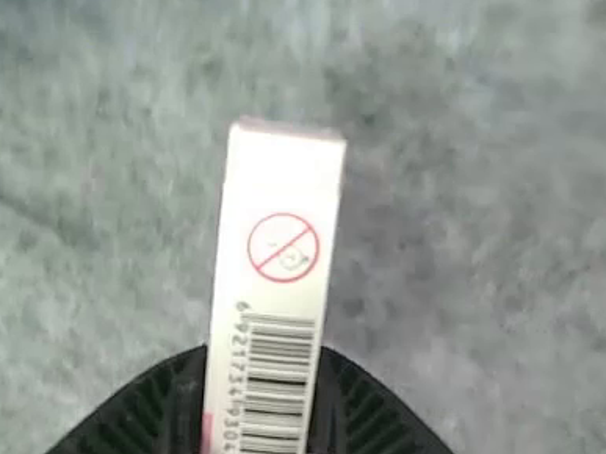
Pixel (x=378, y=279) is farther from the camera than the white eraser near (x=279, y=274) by 1.2 inches.
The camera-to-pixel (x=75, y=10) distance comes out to 4.8 inches.
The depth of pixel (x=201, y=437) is 4.6 inches.
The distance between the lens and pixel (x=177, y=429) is 4.4 inches.
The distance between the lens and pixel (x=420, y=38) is 4.8 inches.
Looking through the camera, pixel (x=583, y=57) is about 4.9 inches away.
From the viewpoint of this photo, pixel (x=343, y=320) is 5.6 inches away.
